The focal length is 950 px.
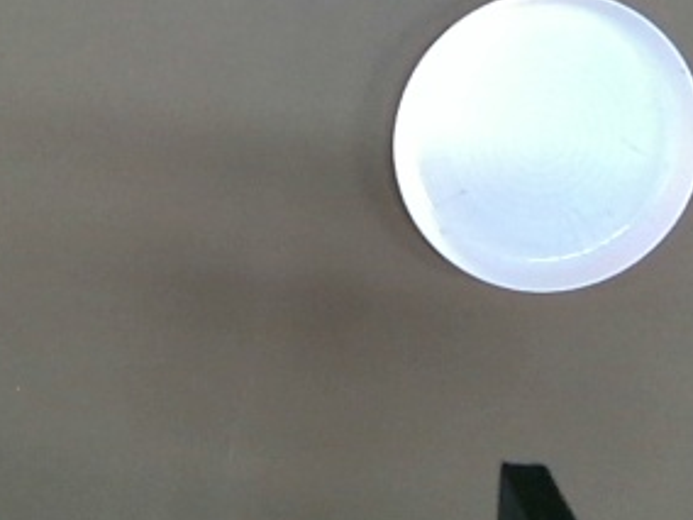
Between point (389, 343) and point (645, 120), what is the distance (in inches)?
8.36

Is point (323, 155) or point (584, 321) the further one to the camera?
point (584, 321)

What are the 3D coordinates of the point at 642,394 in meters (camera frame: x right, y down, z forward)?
(0.192, 0.085, 0.641)

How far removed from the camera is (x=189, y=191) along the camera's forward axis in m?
0.59

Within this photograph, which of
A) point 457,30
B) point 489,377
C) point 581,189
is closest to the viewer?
point 457,30

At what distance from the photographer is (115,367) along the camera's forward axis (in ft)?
2.05

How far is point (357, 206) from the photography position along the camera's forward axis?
0.60 m

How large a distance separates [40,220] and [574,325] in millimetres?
349

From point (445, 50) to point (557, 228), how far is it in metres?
0.13

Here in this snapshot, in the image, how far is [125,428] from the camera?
25.15 inches

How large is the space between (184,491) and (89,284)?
0.516ft

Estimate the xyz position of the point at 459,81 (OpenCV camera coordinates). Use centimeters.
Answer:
(6.8, -10.9, 56.9)

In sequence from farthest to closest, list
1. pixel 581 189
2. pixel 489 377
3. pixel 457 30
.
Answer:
pixel 489 377 > pixel 581 189 > pixel 457 30

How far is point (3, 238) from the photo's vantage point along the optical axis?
597 millimetres

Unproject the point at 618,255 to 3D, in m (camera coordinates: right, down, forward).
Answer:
(0.168, -0.005, 0.601)

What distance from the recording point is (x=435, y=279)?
2.012ft

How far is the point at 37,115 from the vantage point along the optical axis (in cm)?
57.3

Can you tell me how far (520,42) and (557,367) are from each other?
0.21 metres

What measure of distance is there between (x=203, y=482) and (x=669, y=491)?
0.31 m

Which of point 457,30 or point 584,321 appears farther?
point 584,321

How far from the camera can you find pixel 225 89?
1.876 feet

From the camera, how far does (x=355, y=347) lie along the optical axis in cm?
62.6
